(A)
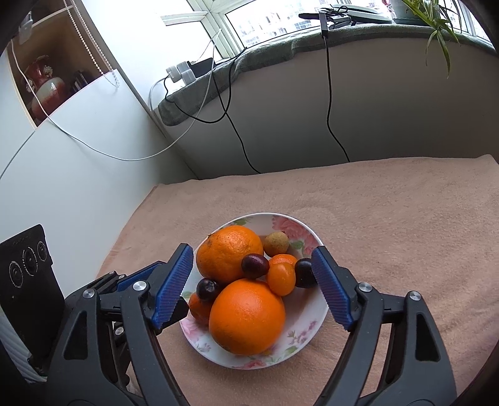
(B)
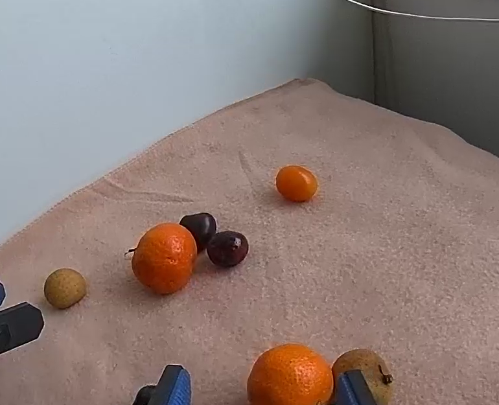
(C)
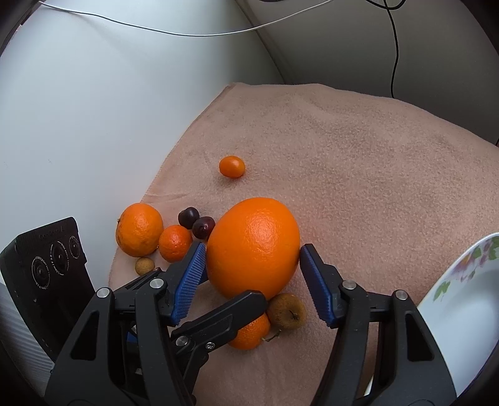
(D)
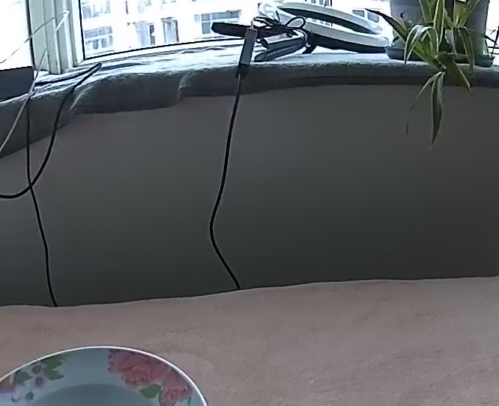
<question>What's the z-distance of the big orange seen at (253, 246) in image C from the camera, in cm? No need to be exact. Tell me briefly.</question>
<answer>The camera is 10 cm from the big orange seen at (253, 246) in image C.</answer>
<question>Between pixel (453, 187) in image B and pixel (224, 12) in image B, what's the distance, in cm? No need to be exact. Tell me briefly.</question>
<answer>roughly 25 cm</answer>
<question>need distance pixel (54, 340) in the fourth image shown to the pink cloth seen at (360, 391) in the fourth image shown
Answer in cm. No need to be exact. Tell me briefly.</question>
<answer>The distance is about 26 cm.</answer>
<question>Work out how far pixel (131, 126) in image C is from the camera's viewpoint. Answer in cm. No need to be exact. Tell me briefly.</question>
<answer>Somewhere near 22 cm.</answer>
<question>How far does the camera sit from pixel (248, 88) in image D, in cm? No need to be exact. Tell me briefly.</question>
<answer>49 cm from the camera.</answer>
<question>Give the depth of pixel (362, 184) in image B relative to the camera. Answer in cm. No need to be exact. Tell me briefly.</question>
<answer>Roughly 28 cm.</answer>
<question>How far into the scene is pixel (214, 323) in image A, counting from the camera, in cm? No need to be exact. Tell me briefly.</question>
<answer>Roughly 13 cm from the viewpoint.</answer>
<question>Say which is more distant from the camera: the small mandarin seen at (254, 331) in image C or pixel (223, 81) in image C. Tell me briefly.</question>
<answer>The more distant is pixel (223, 81) in image C.</answer>
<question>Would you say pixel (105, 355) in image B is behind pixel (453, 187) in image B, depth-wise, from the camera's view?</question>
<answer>no</answer>
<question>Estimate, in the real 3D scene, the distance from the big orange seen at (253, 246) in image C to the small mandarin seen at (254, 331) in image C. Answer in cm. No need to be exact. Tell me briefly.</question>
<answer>Best guess: 6 cm.</answer>
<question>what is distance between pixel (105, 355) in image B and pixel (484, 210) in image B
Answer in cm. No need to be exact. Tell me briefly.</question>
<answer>My estimate is 26 cm.</answer>
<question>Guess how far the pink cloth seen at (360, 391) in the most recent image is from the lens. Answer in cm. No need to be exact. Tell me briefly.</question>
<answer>Roughly 29 cm from the viewpoint.</answer>
